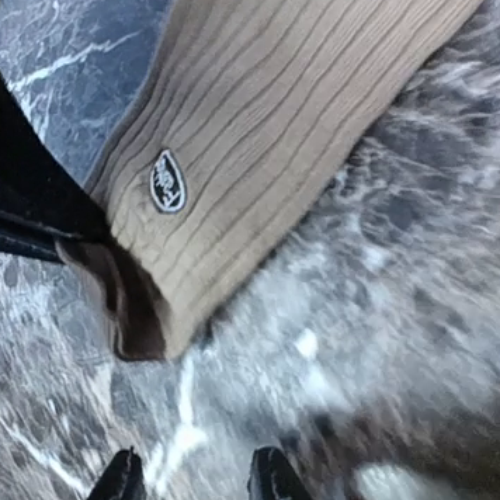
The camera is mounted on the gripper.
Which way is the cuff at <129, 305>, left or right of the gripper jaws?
left

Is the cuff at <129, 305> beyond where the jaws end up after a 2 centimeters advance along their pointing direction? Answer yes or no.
yes

